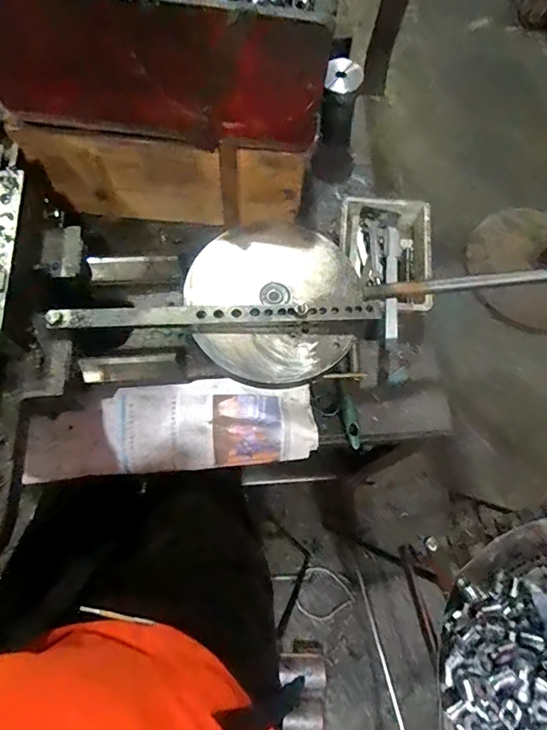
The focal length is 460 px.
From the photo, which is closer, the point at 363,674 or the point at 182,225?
the point at 182,225

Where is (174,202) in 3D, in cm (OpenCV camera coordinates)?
(-13.8, -22.6, 63.7)

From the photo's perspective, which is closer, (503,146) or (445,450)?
(445,450)

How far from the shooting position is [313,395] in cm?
58.8

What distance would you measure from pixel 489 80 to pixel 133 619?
89.96 inches

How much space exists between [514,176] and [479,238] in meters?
0.63

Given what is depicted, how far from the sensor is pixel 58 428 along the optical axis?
21.89 inches

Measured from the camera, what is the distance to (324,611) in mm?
1158

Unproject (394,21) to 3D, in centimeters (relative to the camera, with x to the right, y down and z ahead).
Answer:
(18.5, -52.4, 67.8)

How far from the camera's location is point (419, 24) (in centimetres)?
169.2

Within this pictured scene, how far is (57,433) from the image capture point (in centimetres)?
55.6

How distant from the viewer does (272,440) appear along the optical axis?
1.886 feet

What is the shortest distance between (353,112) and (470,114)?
1.60 metres

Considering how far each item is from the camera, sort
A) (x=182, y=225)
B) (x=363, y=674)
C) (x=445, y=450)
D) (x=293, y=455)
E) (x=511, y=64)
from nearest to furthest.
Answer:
(x=293, y=455) < (x=182, y=225) < (x=363, y=674) < (x=445, y=450) < (x=511, y=64)

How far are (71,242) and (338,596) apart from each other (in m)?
1.04

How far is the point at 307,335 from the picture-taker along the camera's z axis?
0.48 meters

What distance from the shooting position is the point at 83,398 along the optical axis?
1.679 feet

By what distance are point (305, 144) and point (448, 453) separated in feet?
3.72

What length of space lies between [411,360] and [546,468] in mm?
991

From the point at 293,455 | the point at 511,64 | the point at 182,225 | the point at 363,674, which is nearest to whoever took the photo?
the point at 293,455

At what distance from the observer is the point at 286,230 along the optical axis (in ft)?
1.71

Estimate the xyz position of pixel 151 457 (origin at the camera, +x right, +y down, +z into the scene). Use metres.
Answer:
(-0.149, 0.112, 0.575)
